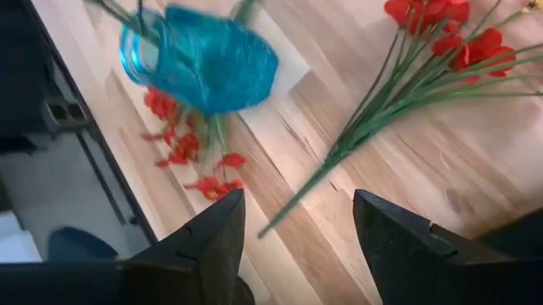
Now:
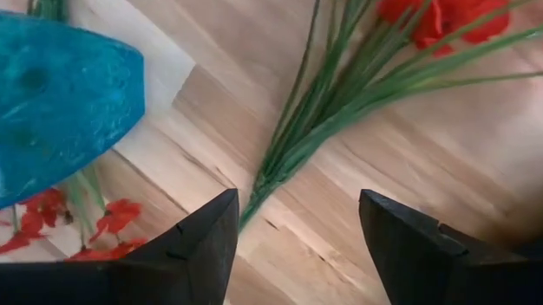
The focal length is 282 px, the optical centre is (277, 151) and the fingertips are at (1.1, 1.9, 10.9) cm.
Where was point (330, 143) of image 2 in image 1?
[388, 133]
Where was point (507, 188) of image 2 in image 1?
[516, 185]
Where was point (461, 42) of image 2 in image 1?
[485, 73]
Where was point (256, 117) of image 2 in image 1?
[340, 107]
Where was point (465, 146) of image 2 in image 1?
[486, 148]
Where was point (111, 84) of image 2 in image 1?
[255, 72]
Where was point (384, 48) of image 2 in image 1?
[433, 71]
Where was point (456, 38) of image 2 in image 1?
[481, 69]
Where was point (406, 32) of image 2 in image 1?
[447, 63]
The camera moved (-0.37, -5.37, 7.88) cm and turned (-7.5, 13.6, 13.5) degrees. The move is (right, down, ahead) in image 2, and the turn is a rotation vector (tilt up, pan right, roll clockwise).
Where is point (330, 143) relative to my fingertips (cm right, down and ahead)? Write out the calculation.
Same point in image 1: (388, 133)
Lens distortion: small
Corrected for the turn = (388, 133) rotated by (7.5, -13.6, -13.5) degrees = (307, 81)
Shift in y = 81 − 143 = -62 px
Pixels from centre = 81 − 151 = -70 px
Depth = (focal length × move down − pixels from centre × move ahead) / shift = (282 × (-5.37) − (-70) × 7.88) / (-62) = (-1514.34 − (-551.6)) / (-62) = -962.74 / (-62) = 15.5 cm
Right of the camera = (x − centre x) × depth / focal length = (330 − 277) × 15.5 / 282 = 2.9 cm
Down from the camera = (y − centre y) × depth / focal length = (143 − 151) × 15.5 / 282 = -0.4 cm
Offset = (right, down, depth) − fingertips = (2.9, -0.4, 15.5) − (1.1, 1.9, 10.9) = (1.8, -2.3, 4.6) cm
Would closing now pinch that exact spot? no
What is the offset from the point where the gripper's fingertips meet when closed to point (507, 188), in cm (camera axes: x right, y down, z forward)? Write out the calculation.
Same point in image 1: (516, 185)
Lens distortion: small
Corrected for the turn = (516, 185) rotated by (7.5, -13.6, -13.5) degrees = (417, 104)
Shift in x = 417 − 507 = -90 px
Pixels from centre = 417 − 277 = 140 px
Depth = (focal length × move right − pixels from centre × move ahead) / shift = (282 × (-0.37) − 140 × 7.88) / (-90) = (-104.34 − 1103.2) / (-90) = -1207.54 / (-90) = 13.4 cm
Right of the camera ≈ 11.1 cm
Down from the camera ≈ 1.8 cm
Offset = (right, down, depth) − fingertips = (11.1, 1.8, 13.4) − (1.1, 1.9, 10.9) = (10.0, -0.1, 2.5) cm
Would closing now pinch that exact spot? no
